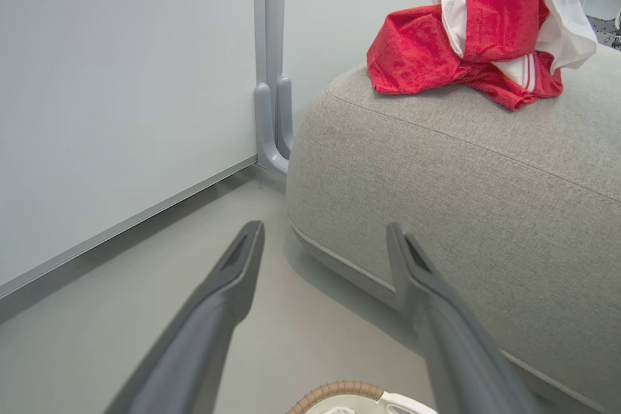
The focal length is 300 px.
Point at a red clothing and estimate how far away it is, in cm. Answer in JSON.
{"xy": [414, 63], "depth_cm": 33.7}
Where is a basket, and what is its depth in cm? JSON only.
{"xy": [375, 404], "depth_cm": 28.4}
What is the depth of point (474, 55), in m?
0.313
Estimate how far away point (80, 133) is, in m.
0.403
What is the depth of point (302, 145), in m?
0.414
